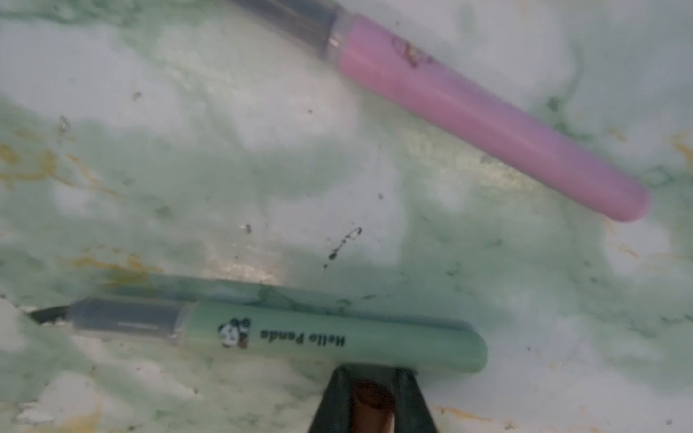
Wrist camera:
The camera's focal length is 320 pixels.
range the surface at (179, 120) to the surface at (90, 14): 2.8cm.
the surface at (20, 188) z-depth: 8.5cm.
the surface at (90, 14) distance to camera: 7.3cm.
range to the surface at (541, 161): 7.2cm.
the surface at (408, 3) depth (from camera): 7.0cm.
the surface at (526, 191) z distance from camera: 8.0cm.
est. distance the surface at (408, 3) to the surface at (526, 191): 5.2cm.
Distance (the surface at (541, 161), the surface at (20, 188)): 13.1cm.
